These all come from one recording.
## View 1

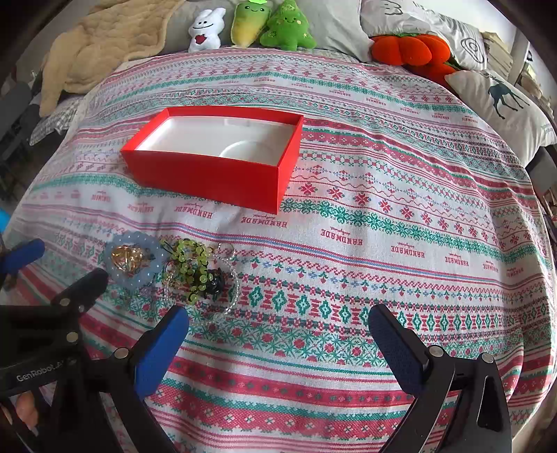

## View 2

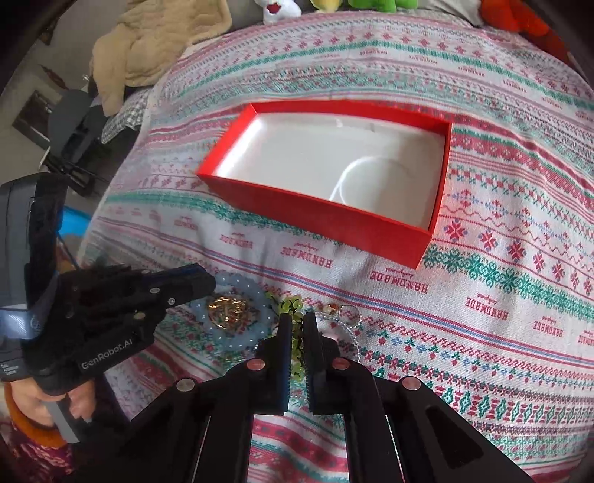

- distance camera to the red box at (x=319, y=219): 0.144 m
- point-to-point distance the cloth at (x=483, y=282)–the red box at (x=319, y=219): 0.125 m
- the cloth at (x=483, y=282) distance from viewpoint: 0.121 m
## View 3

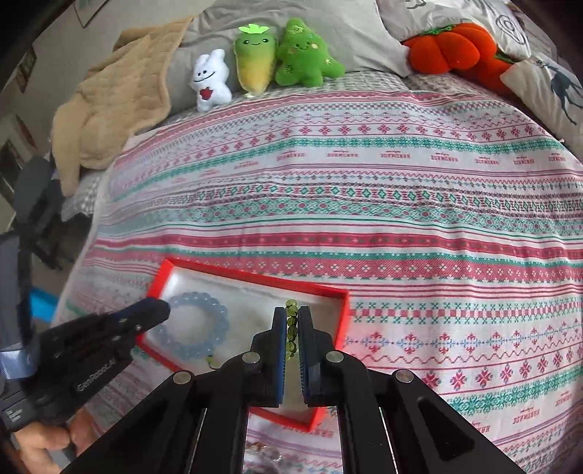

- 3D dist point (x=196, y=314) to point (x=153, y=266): 0.136 m
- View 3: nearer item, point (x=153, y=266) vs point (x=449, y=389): Point (x=449, y=389)
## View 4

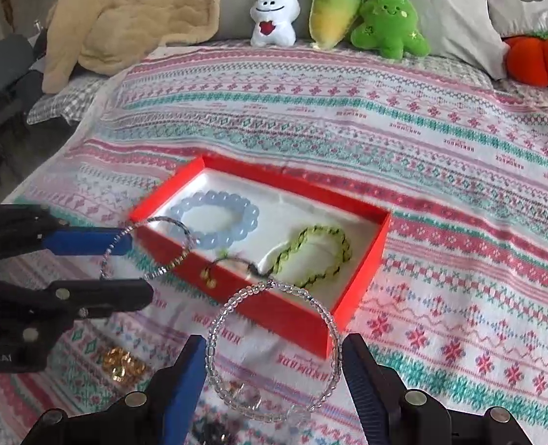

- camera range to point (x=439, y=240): 0.233 m
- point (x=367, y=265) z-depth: 0.176 m
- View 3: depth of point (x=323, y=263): 0.212 m
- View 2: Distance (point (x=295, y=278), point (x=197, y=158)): 0.198 m
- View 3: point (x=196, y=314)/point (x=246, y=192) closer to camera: Point (x=196, y=314)
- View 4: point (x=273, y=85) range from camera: 0.446 m
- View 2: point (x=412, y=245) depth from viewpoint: 0.114 m
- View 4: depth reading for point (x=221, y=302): 0.217 m
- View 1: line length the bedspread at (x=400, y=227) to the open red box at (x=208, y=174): 0.194 m
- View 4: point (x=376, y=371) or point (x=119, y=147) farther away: Point (x=119, y=147)
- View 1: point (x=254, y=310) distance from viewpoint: 0.155 m
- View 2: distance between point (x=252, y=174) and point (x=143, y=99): 0.915 m
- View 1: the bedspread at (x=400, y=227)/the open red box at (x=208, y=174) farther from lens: The bedspread
